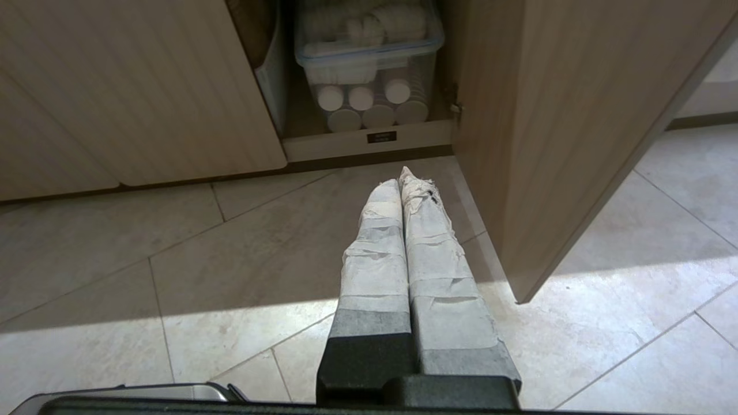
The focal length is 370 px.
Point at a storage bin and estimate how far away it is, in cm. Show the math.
Location: (367, 41)
Edges: (301, 65), (434, 65)
Span in the image = 434 - 301 = 133 px
Actual span ≈ 27.2 cm
Depth = focal length * actual span / span in the image = 370 * 27.2 / 133 = 75.7 cm
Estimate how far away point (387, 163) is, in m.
0.961
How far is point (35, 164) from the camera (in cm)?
82.3
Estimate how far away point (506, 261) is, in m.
0.695
